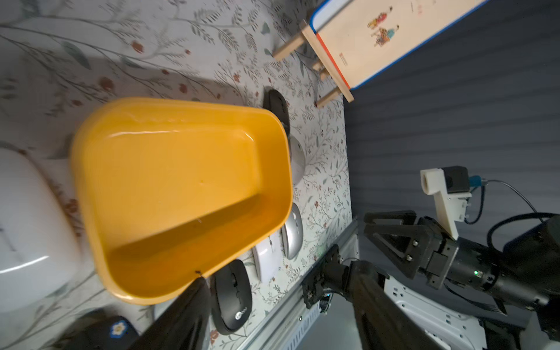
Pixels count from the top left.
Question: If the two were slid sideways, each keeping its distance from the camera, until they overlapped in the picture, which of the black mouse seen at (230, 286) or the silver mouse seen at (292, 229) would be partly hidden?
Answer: The silver mouse

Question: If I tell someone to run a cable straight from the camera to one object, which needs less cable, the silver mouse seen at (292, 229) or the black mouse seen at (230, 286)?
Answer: The black mouse

